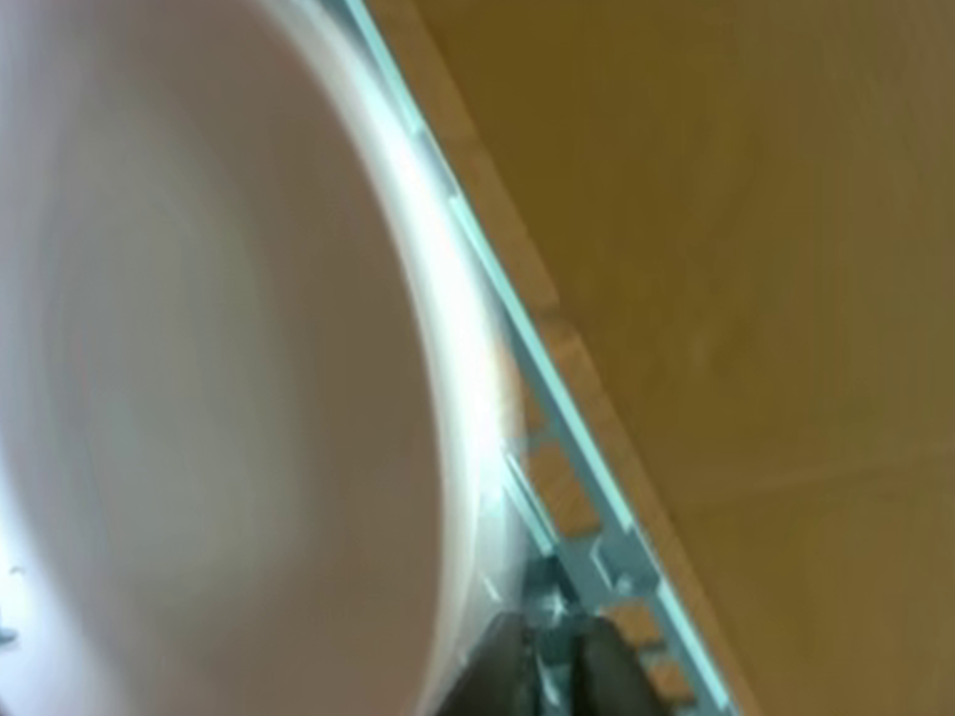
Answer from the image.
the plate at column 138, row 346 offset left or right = Left by 10 centimeters.
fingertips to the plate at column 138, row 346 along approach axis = 10 centimeters.
